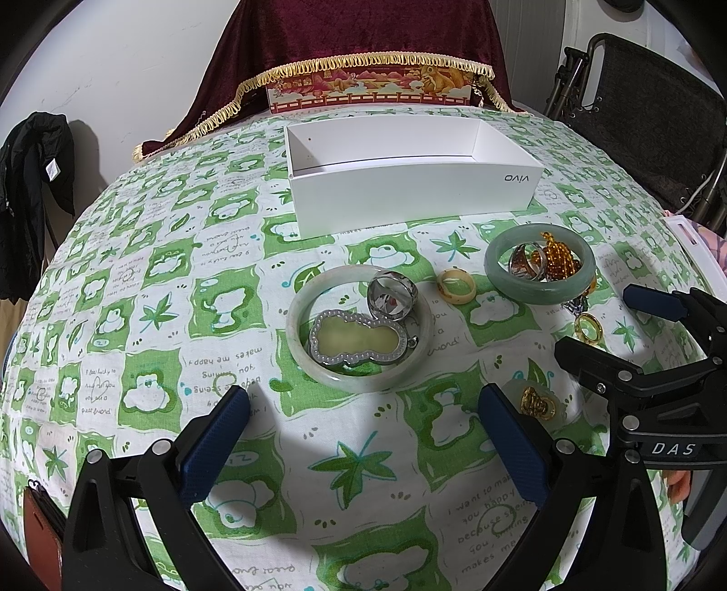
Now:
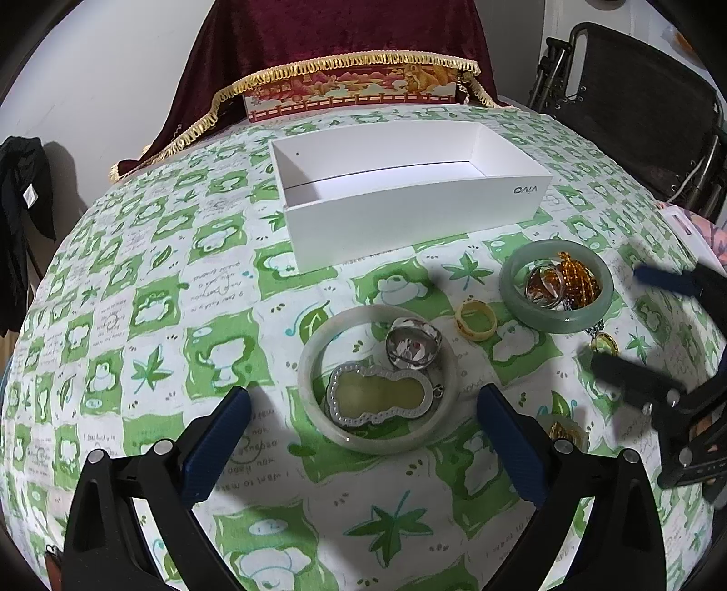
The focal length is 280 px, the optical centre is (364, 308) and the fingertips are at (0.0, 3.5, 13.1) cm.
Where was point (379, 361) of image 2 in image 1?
[360, 312]
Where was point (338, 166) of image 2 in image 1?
[347, 152]
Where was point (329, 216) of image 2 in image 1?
[329, 187]
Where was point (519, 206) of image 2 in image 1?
[511, 195]
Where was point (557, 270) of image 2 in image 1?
[541, 251]
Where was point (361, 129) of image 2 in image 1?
[371, 120]
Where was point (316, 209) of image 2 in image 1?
[318, 180]
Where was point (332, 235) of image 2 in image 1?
[332, 205]
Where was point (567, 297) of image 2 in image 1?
[550, 275]
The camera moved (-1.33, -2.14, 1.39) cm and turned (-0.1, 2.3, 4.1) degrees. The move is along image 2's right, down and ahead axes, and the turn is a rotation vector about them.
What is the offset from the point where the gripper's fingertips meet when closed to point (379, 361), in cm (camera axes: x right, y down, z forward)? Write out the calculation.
Same point in image 1: (360, 312)
Lens distortion: small
Without the rotation = (360, 312) rotated by (0.1, -2.3, -4.1) degrees = (349, 312)
Shift in y = 312 − 361 = -49 px
Pixels from centre = 312 − 308 = 4 px
Depth = (focal length × move down − pixels from centre × move ahead) / shift = (280 × (-2.14) − 4 × 1.39) / (-49) = (-599.2 − 5.56) / (-49) = -604.76 / (-49) = 12.3 cm
Right of the camera = (x − centre x) × depth / focal length = (379 − 364) × 12.3 / 280 = 0.7 cm
Down from the camera = (y − centre y) × depth / focal length = (361 − 308) × 12.3 / 280 = 2.3 cm
From the fingertips = (right, down, depth) − fingertips = (0.7, 2.3, 12.3) − (0.0, 3.5, 13.1) = (0.7, -1.2, -0.8) cm
Between the fingers? maybe
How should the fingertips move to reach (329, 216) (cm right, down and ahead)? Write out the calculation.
Same point in image 1: (329, 187)
Lens distortion: too large to triangulate
Estimated depth ≈ 13.2 cm
Right of the camera ≈ -1.7 cm
Down from the camera ≈ -4.5 cm
From the fingertips = (right, down, depth) − fingertips = (-1.7, -4.5, 13.2) − (0.0, 3.5, 13.1) = (-1.7, -8.0, 0.1) cm
Between the fingers? no
